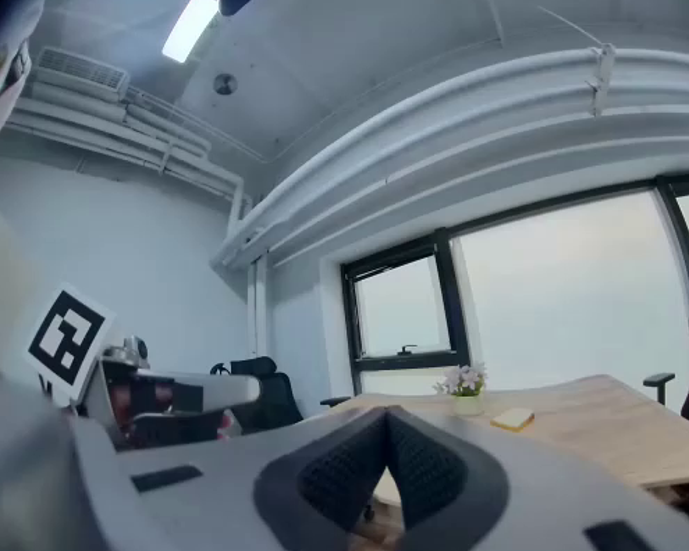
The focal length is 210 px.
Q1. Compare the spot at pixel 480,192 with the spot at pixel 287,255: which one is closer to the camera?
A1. The spot at pixel 480,192

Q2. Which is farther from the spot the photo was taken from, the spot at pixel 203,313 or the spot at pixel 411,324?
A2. The spot at pixel 203,313

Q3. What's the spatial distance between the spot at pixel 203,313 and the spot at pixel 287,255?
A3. About 0.98 m

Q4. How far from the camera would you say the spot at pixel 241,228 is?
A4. About 1.61 m

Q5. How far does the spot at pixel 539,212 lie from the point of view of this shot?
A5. About 1.00 m

